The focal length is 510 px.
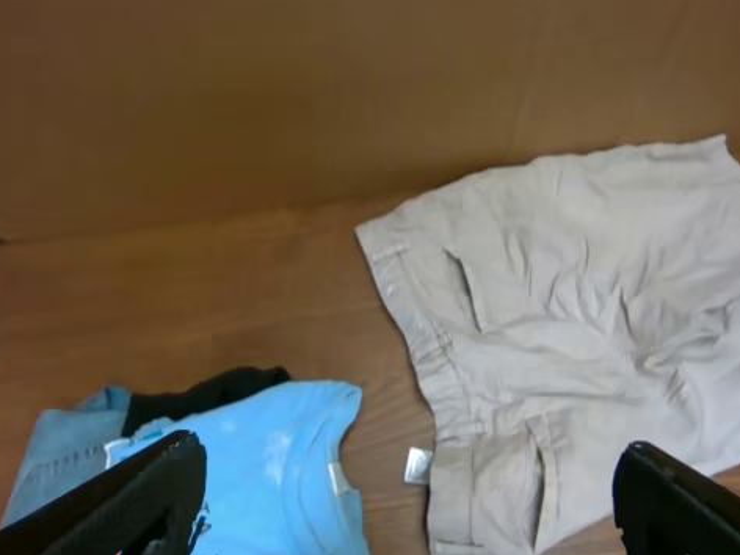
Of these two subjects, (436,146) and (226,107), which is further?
(436,146)

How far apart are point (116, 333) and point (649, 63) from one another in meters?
0.687

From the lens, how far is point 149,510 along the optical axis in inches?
3.12

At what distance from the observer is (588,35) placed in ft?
1.561

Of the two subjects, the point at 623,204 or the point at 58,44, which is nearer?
the point at 58,44

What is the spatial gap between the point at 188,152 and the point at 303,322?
23.3 cm

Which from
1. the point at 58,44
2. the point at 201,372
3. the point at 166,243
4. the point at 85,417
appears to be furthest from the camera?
the point at 166,243

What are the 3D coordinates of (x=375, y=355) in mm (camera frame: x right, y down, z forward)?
(8, 91, 600)

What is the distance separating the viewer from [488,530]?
50.0 centimetres

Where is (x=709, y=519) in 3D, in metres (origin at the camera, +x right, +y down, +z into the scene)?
(0.045, 0.032, 0.063)

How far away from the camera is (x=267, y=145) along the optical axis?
0.591 m

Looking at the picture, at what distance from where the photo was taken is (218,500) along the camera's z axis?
0.429m

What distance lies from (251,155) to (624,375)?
0.498 m

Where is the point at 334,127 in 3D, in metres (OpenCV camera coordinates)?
(-0.038, -0.166, 0.571)

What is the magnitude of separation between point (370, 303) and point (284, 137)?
0.715 feet

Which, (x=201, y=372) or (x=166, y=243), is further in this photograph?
(x=166, y=243)

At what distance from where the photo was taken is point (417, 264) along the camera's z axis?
650 millimetres

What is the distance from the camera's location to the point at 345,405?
497 millimetres

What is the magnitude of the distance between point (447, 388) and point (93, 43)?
1.550ft

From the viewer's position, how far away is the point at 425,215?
0.680 metres

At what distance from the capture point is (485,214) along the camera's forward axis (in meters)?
0.670

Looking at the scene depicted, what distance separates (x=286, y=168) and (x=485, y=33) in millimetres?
283

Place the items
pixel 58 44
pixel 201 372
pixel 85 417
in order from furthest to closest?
1. pixel 201 372
2. pixel 85 417
3. pixel 58 44
